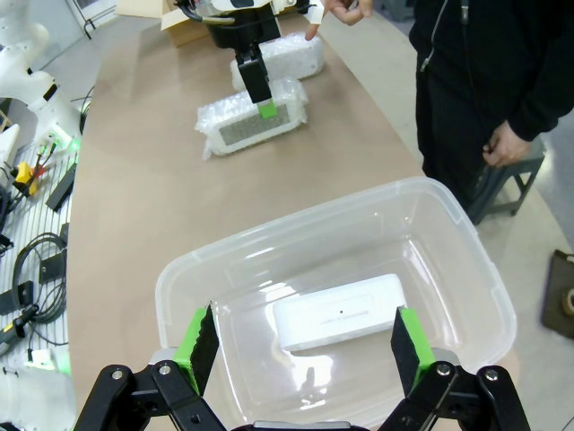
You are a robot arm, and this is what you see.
From the lens, the point at [456, 274] is about 0.334 meters away.
The photo places the point at [364, 389] at a depth of 0.329 meters.
From the camera's viewpoint, the closer of the point at [228, 304] and the point at [384, 158] is the point at [228, 304].
The estimated depth of the point at [108, 414] from the camera is 0.069 meters.
A string stretched from the point at [108, 414] to the point at [122, 335] would measure 0.390 meters.
